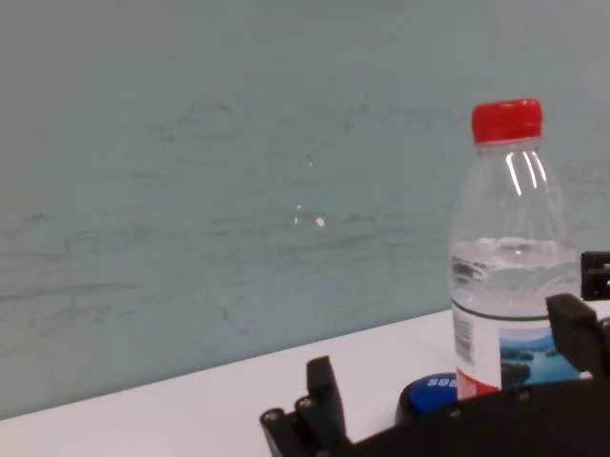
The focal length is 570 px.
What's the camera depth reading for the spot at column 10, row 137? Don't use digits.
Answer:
seventeen inches
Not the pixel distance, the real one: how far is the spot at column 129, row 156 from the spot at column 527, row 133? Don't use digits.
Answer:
thirteen inches
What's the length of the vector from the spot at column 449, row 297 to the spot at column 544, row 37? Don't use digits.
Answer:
twelve inches
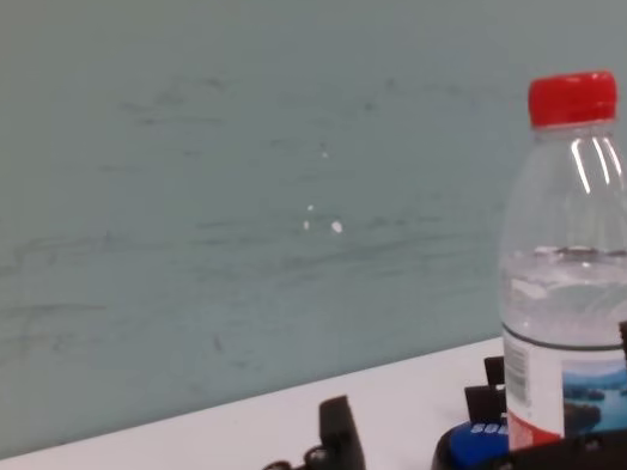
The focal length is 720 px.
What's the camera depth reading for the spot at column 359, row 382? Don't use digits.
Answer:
twenty-two inches
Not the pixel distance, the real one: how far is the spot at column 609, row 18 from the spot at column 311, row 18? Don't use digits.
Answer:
eleven inches
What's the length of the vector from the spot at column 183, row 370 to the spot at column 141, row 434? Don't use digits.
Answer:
two inches
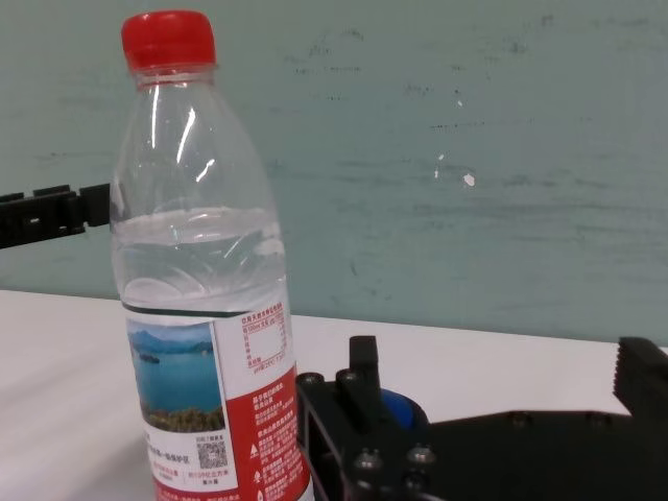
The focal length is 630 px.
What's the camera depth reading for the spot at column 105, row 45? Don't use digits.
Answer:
twenty-four inches
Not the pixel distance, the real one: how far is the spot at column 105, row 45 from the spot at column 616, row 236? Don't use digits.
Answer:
nineteen inches
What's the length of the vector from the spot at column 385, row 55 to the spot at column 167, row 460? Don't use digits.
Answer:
fourteen inches
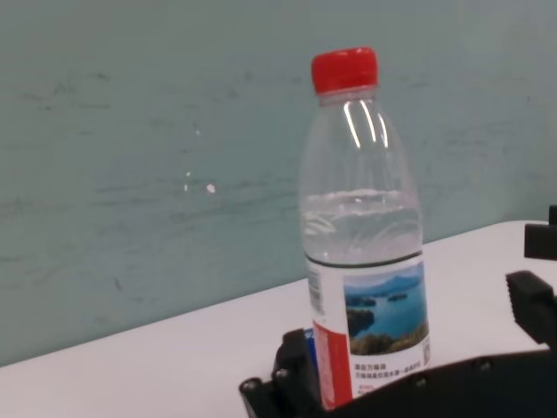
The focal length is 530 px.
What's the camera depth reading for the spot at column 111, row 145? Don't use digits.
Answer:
nineteen inches
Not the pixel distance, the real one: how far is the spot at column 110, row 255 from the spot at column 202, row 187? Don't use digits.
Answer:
four inches
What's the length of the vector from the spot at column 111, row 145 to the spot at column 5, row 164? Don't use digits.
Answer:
three inches
